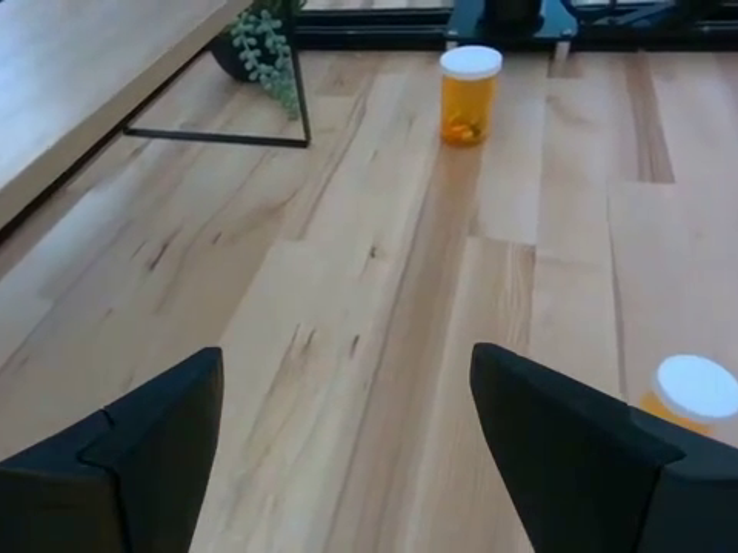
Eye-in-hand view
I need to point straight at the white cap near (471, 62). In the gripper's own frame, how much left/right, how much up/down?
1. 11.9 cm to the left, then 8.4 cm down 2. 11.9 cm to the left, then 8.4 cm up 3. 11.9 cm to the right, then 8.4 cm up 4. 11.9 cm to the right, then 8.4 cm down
3
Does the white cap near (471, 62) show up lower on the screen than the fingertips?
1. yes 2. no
2
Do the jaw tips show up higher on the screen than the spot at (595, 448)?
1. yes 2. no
1
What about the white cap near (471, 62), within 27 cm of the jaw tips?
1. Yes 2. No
2
